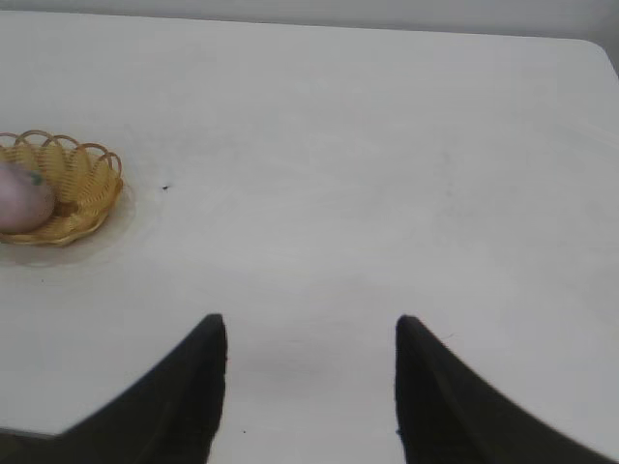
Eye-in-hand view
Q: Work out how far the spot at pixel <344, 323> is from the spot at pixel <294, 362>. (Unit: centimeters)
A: 4.6cm.
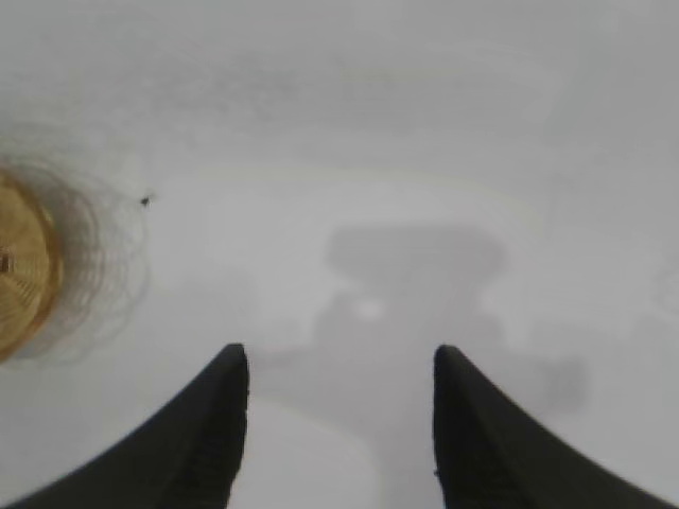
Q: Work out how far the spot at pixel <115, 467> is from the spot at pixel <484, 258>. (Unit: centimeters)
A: 21.2cm.
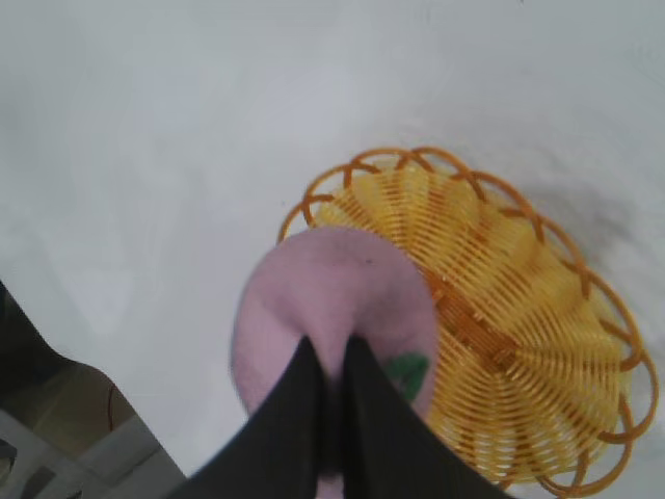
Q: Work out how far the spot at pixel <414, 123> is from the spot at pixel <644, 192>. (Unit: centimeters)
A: 11.0cm.
